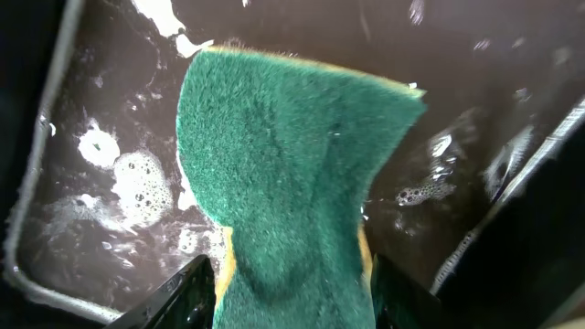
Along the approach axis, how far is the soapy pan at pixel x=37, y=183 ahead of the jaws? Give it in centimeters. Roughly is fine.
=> 3 cm
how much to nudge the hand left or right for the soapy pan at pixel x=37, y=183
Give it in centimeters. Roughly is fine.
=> left: 10 cm
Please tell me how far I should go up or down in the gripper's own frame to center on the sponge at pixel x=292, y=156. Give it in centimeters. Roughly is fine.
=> up: 3 cm
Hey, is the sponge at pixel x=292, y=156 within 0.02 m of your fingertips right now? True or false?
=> false
